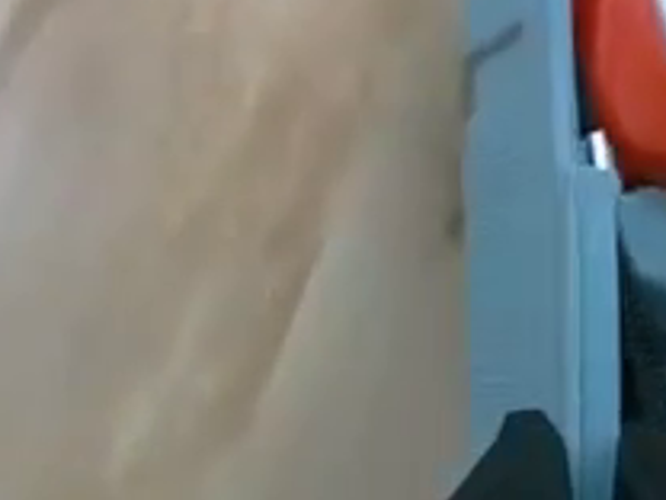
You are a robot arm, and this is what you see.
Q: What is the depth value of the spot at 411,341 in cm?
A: 15.6
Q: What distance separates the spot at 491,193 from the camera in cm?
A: 13.2
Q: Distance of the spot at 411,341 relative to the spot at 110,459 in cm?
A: 4.9
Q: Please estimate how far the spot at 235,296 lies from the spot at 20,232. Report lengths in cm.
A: 2.8
